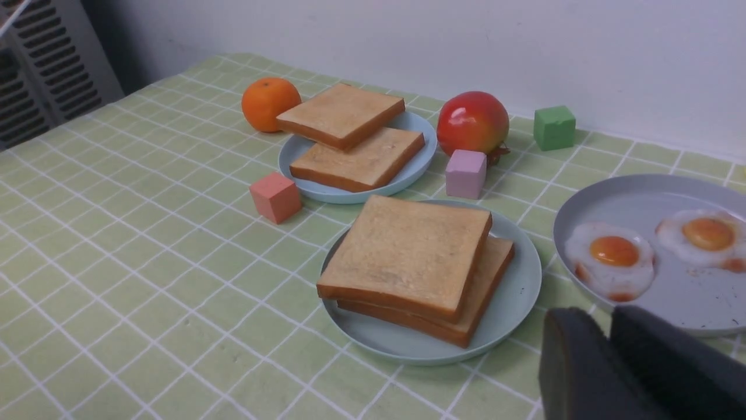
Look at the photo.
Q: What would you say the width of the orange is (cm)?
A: roughly 7.5 cm
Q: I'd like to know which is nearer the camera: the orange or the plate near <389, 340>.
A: the plate
